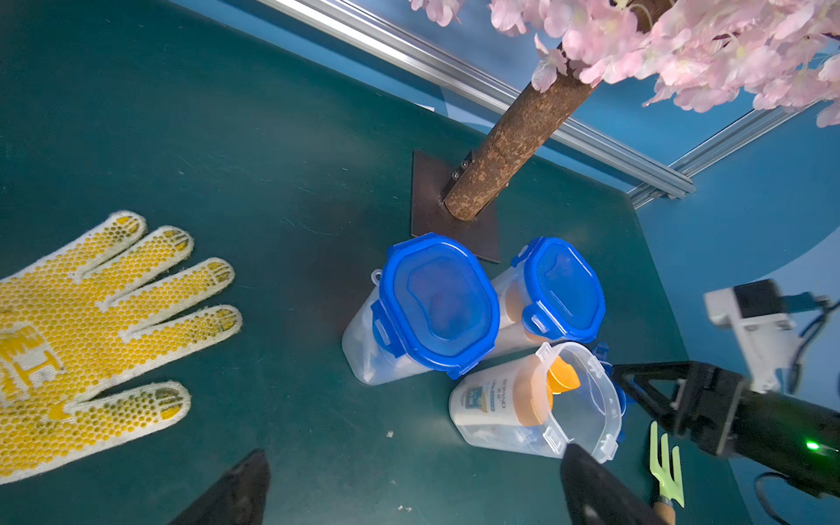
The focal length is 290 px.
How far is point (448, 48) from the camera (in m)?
0.399
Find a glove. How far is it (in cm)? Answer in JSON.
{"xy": [85, 334], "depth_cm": 21.1}
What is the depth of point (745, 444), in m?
0.229
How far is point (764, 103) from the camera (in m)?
0.302
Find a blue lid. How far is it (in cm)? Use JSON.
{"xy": [435, 309], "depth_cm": 19.0}
